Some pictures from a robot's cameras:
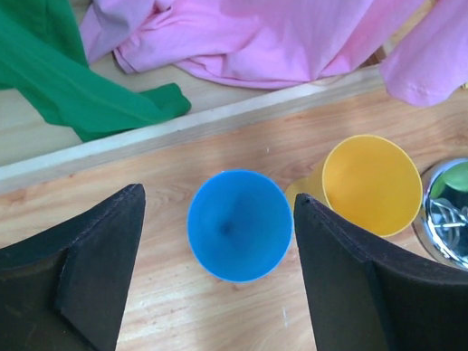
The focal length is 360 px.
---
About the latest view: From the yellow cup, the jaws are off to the left as seen in the photo.
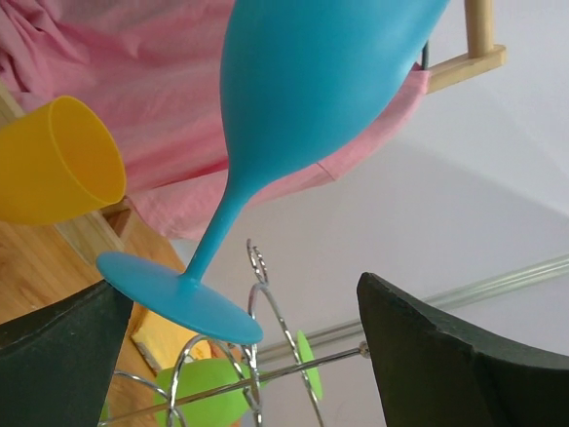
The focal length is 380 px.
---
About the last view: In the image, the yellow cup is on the left.
